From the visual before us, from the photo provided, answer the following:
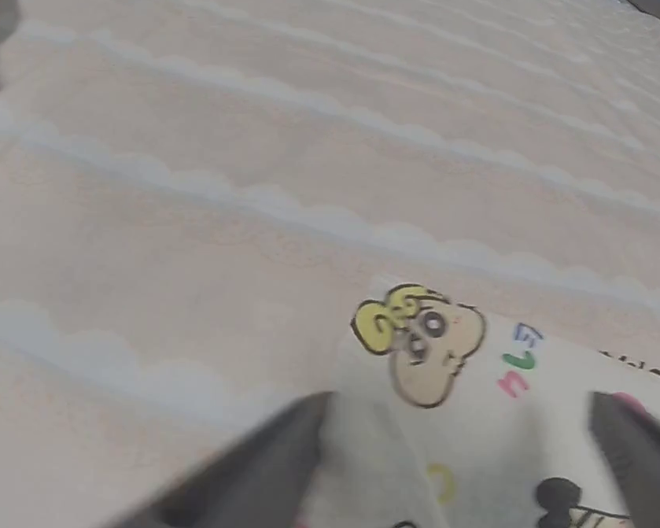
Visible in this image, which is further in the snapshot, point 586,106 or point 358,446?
point 586,106

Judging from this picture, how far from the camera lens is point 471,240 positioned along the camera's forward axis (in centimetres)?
17.1

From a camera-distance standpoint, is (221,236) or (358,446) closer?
(358,446)

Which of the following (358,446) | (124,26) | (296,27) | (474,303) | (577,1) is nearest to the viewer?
(358,446)

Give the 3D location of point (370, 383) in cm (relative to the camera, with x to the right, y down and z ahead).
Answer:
(1.1, 3.5, 12.1)

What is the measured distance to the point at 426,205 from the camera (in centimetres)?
17.9

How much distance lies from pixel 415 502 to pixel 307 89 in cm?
19.9

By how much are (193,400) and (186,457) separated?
0.052 ft

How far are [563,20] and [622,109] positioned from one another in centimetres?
23.8

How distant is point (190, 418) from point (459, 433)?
77mm

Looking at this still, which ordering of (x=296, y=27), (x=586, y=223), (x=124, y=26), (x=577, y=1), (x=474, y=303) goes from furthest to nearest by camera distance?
(x=577, y=1), (x=296, y=27), (x=124, y=26), (x=586, y=223), (x=474, y=303)

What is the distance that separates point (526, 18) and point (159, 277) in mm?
464

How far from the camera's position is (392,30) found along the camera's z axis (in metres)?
0.281

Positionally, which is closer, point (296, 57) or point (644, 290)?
point (644, 290)

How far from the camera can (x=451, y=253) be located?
165 mm

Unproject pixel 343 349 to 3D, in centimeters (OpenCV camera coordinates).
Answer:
(0.3, 2.6, 12.8)

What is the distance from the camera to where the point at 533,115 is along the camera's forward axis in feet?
0.806

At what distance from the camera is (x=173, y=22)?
23.5 cm

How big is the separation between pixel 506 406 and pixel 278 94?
0.182 metres

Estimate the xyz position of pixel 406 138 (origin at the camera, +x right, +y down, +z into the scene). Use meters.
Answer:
(0.038, -0.065, 0.205)

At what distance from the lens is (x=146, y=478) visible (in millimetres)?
107

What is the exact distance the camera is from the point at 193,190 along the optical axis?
16.4 cm

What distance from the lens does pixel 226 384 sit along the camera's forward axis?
0.407 feet
